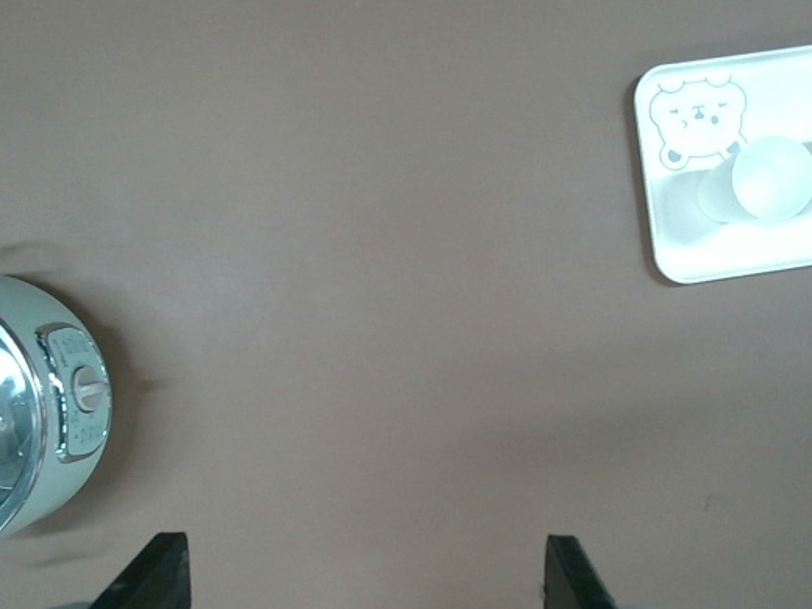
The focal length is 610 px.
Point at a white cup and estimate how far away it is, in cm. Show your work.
Pixel: (769, 183)
Edge pixels: (755, 143), (758, 220)
Apparent size = √((758 - 755)² + (220 - 143)²) = 77 px
Physical size ≈ 6.8 cm
Depth = focal length · physical size / apparent size = 610 · 6.8 / 77 = 53.9 cm
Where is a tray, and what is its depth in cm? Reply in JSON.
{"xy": [800, 94], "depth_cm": 62.1}
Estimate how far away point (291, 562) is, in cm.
62.4
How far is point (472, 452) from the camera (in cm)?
62.6
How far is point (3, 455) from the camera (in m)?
0.561
